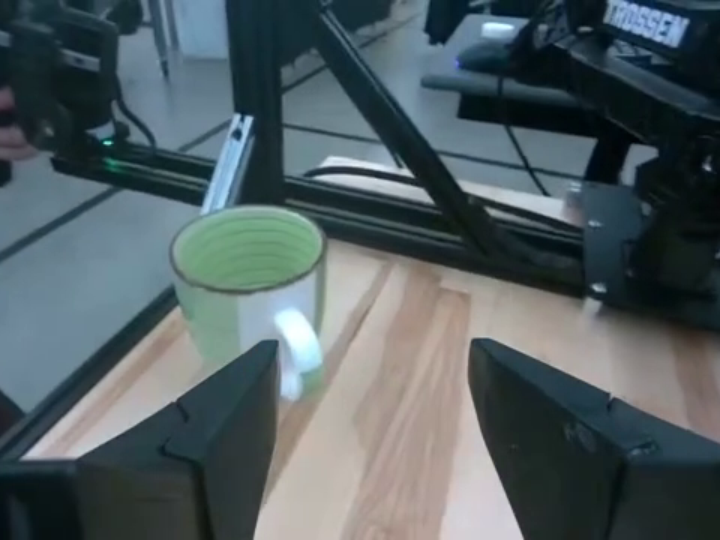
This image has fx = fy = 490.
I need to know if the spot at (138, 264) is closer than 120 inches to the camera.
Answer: Yes.
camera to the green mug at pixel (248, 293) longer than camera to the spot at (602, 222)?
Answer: No.
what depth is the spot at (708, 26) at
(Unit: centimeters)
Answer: 30.4
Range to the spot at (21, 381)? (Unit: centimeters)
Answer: 121.6
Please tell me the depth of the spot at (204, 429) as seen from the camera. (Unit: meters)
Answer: 0.064
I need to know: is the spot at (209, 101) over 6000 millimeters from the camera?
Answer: No.
